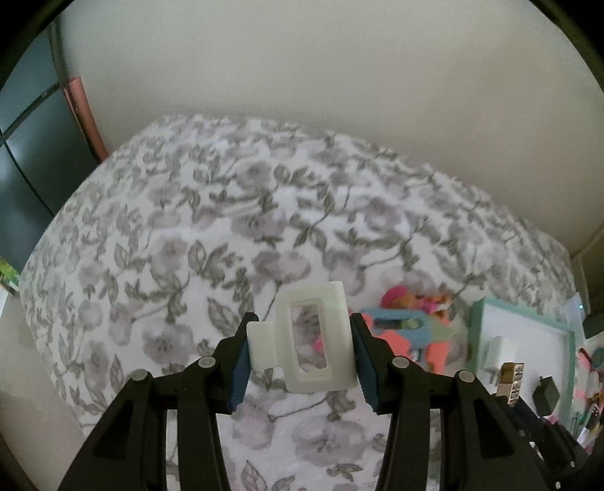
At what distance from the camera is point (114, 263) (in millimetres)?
274

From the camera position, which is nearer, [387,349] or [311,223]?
[387,349]

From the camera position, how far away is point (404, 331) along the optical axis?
0.588 feet

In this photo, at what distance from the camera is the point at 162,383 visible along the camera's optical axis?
6.5cm

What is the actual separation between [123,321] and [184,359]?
4.28 inches

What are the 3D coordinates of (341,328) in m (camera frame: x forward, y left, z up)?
(0.099, -0.018, -0.030)

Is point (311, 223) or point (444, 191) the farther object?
point (444, 191)

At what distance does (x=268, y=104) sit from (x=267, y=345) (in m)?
0.55

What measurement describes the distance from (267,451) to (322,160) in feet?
1.39

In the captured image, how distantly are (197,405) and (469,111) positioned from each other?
53.7 cm

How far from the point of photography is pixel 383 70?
0.31 m

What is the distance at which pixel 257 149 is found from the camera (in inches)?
15.86

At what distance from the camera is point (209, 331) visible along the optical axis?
0.764 feet

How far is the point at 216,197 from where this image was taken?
1.104 feet

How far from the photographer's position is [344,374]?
9.2cm

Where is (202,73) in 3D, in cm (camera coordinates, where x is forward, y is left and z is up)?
(43.5, 26.9, 50.4)

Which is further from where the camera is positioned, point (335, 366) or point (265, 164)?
point (265, 164)

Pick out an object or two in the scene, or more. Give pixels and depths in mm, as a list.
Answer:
- floral cloth (188, 246): 289 mm
